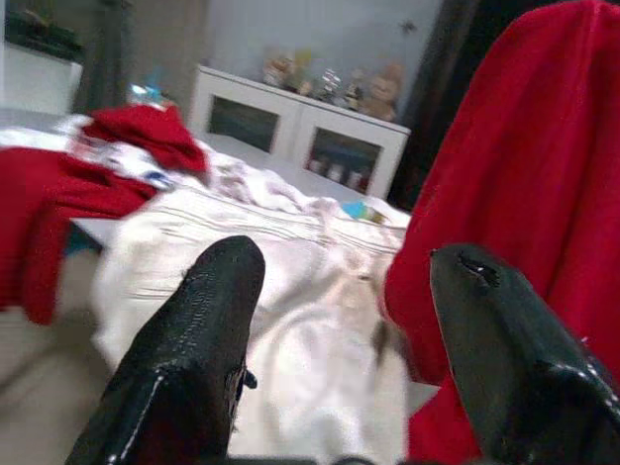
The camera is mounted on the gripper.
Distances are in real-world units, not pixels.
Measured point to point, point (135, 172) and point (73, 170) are 0.071 m apart.
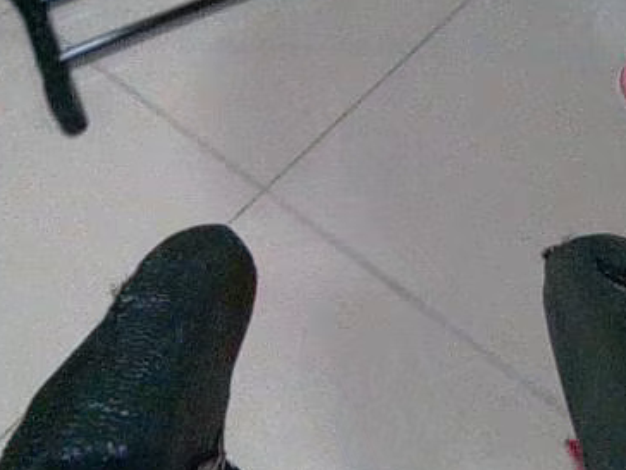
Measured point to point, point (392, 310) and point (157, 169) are 0.357 m apart.
